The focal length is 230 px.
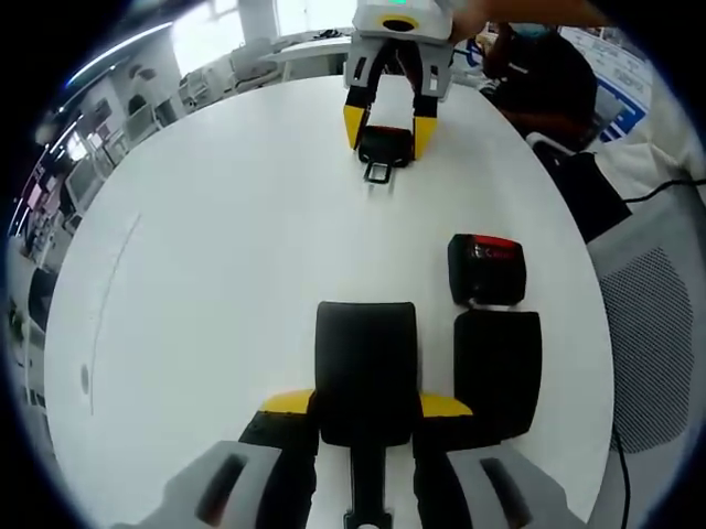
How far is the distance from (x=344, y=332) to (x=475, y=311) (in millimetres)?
71

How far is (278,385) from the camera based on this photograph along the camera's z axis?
0.408 ft

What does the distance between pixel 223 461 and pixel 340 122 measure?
0.327 m

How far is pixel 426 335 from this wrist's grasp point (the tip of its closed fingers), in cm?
4.8

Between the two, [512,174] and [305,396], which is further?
[512,174]

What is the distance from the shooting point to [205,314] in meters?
0.143

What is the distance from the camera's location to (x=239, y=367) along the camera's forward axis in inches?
5.04

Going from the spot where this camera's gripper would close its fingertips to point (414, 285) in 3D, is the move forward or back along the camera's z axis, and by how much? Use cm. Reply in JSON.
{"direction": "forward", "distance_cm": 3.5}

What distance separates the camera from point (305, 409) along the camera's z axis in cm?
8.2

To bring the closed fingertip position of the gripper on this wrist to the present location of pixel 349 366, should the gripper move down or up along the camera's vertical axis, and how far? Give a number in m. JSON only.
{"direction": "up", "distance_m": 0.022}

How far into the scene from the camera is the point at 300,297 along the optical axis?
0.148 metres

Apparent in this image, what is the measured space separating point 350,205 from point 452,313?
113 millimetres

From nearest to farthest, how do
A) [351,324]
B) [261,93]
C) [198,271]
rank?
1. [351,324]
2. [198,271]
3. [261,93]

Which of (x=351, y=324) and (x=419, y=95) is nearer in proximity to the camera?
(x=351, y=324)

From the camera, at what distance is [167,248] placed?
0.564 ft

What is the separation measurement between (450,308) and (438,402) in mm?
71

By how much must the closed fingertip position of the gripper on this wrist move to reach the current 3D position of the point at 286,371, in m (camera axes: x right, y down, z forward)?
(-0.049, -0.005, 0.012)

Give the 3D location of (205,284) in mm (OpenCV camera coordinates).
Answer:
(-122, 2, 153)

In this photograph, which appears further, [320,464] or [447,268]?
[447,268]

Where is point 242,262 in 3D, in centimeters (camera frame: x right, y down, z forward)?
(-9.1, -1.4, 16.0)

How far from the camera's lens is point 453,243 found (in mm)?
143

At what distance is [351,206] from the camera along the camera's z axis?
181mm

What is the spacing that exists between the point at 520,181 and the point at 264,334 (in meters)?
0.288

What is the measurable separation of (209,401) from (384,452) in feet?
0.384

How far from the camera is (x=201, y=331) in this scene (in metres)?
0.138

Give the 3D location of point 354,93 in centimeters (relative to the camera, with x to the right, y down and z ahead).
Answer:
(-0.7, -18.0, 17.0)

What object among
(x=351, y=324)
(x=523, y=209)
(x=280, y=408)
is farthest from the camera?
(x=523, y=209)
